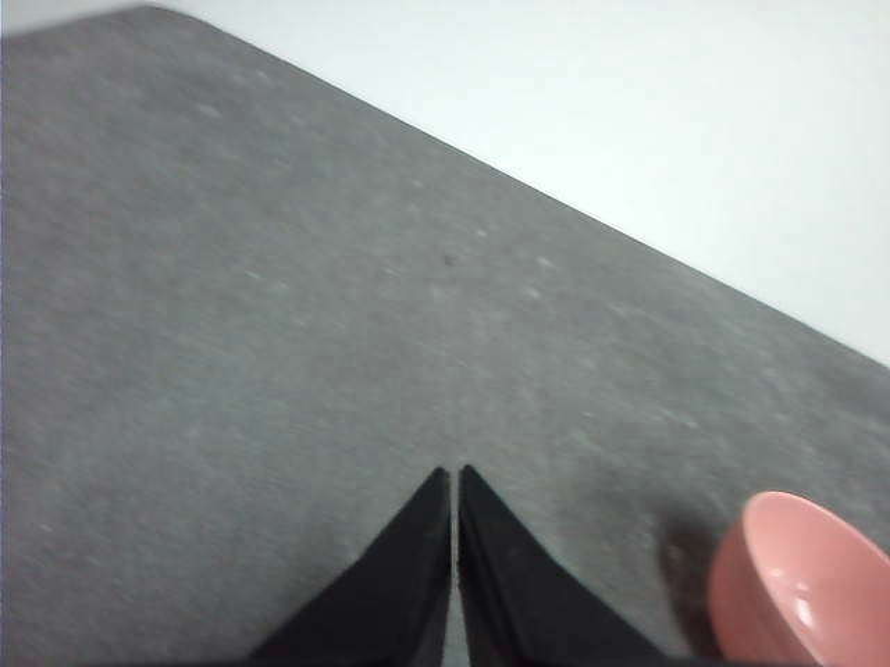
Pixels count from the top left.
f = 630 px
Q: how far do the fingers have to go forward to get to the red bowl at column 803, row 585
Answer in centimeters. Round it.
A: 16
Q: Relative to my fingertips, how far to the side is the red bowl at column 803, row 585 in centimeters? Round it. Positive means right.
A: +18
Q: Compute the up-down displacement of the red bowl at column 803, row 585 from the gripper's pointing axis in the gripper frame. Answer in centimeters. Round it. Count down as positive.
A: +17
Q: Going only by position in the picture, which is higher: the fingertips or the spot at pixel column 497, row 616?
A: the fingertips
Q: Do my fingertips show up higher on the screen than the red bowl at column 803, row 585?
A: yes
